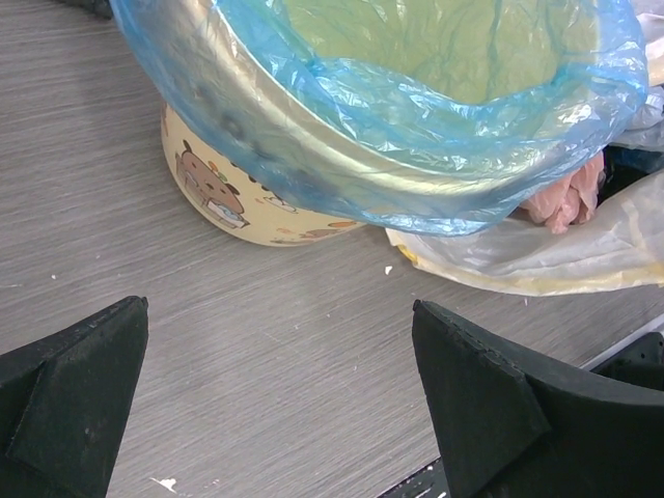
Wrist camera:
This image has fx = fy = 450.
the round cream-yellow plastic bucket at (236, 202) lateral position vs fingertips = left 0.033 m
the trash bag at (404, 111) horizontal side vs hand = right
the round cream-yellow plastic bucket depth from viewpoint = 0.319 m
